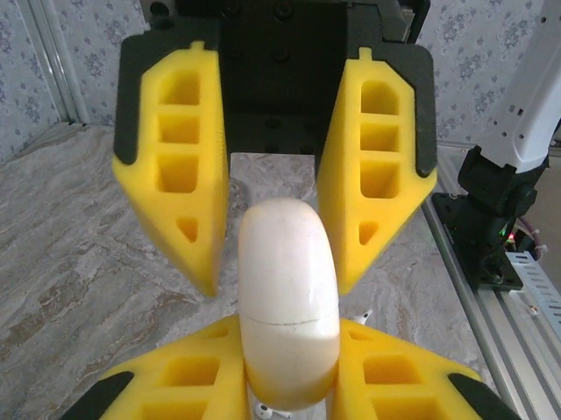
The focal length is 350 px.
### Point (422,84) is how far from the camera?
9.7 cm

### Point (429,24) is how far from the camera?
62.5 cm

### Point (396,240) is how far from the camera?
50.9 cm

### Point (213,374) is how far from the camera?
6.9 cm

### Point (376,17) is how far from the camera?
10.2 cm

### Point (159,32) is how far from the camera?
9.6 cm

